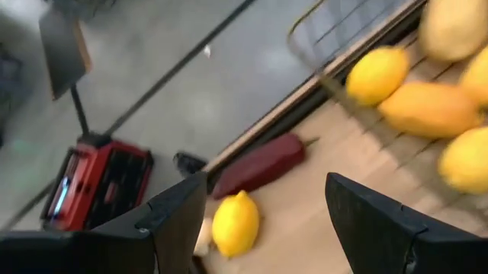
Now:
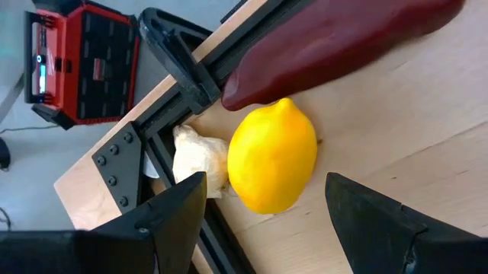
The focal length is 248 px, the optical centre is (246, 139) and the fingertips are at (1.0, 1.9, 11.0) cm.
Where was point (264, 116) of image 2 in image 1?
[231, 200]
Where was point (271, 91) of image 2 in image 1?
[236, 189]
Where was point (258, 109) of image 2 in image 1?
[228, 197]
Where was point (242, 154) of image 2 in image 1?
[219, 220]
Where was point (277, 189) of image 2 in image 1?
[238, 236]
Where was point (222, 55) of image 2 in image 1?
[214, 172]
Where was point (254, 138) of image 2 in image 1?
[226, 211]
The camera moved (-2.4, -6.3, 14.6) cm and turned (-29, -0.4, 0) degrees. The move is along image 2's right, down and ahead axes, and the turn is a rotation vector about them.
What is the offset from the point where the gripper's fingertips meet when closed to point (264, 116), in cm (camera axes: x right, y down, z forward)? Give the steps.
Same point in image 1: (231, 200)
Lens distortion: small
Without the rotation = (231, 200) rotated by (29, 0.4, 0) degrees = (233, 72)
Shift in y = 72 - 116 = -44 px
Pixels from centre = 72 - 139 = -67 px
Depth = (focal length * move down - pixels from centre * move ahead) / shift = (248 * (-6.3) - (-67) * 14.6) / (-44) = (-1562.4 - (-978.2)) / (-44) = -584.2 / (-44) = 13.3 cm
Right of the camera = (x - centre x) * depth / focal length = (264 - 246) * 13.3 / 248 = 1.0 cm
Down from the camera = (y - centre y) * depth / focal length = (116 - 139) * 13.3 / 248 = -1.2 cm
Offset = (right, down, depth) - fingertips = (1.0, -1.2, 13.3) - (1.0, 1.9, 11.0) = (0.0, -3.1, 2.3) cm
Is that point where the fingertips would close? no
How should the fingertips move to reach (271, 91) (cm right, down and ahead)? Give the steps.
Same point in image 1: (236, 189)
Lens distortion: small
Without the rotation = (236, 189) rotated by (29, 0.4, 0) degrees = (238, 60)
Shift in x = 238 - 271 = -33 px
Pixels from centre = 238 - 246 = -8 px
Depth = (focal length * move right - pixels from centre * move ahead) / shift = (248 * (-2.4) - (-8) * 14.6) / (-33) = (-595.2 - (-116.8)) / (-33) = -478.4 / (-33) = 14.5 cm
Right of the camera = (x - centre x) * depth / focal length = (271 - 246) * 14.5 / 248 = 1.5 cm
Down from the camera = (y - centre y) * depth / focal length = (91 - 139) * 14.5 / 248 = -2.8 cm
Offset = (right, down, depth) - fingertips = (1.5, -2.8, 14.5) - (1.0, 1.9, 11.0) = (0.5, -4.7, 3.5) cm
Is that point where the fingertips would close? no
